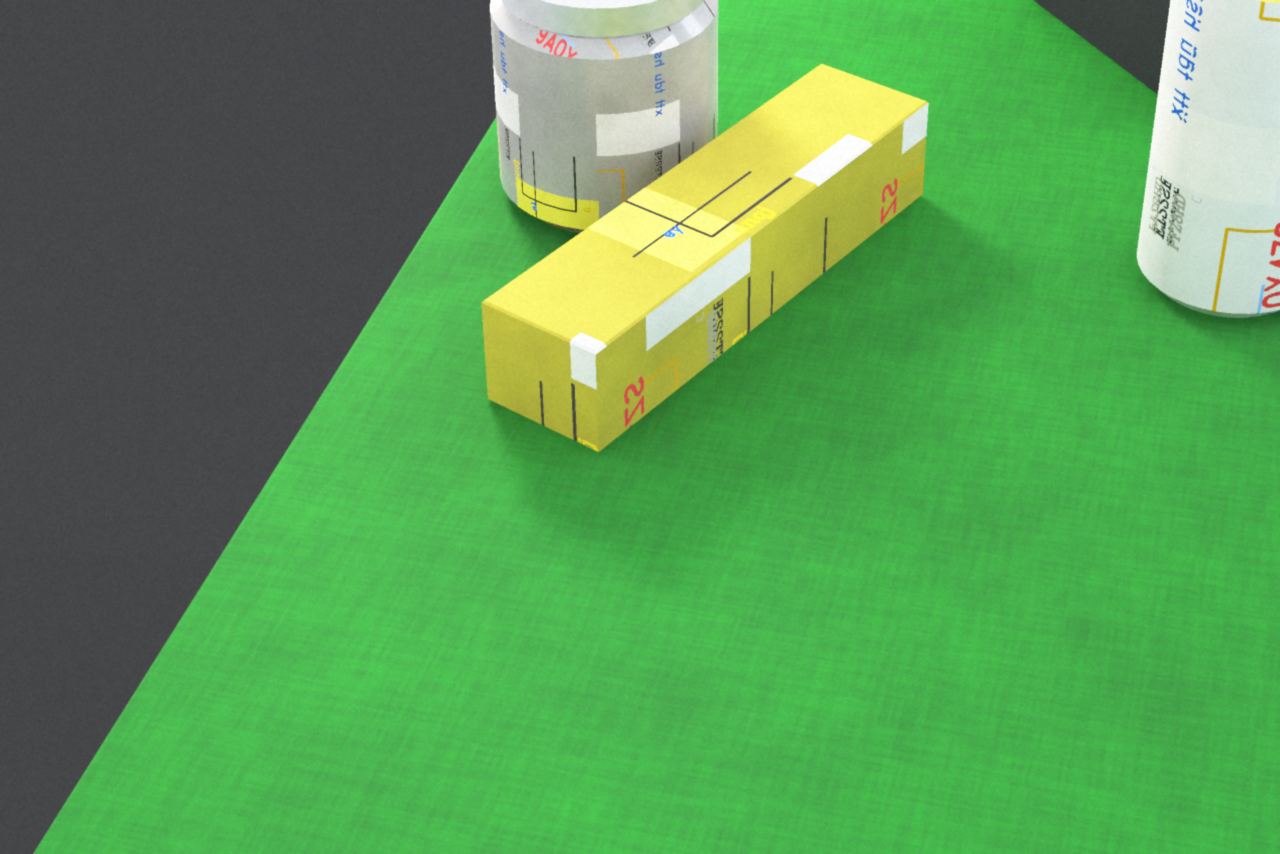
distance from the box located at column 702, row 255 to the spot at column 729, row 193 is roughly 3.9 centimetres
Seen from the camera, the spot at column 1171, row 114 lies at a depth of 80.2 centimetres.
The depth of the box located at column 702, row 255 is 79.8 centimetres.
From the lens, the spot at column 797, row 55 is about 98.4 centimetres away.
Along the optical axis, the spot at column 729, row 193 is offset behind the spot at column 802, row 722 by 14.4 centimetres.
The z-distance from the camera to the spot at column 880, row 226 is 88.1 centimetres.
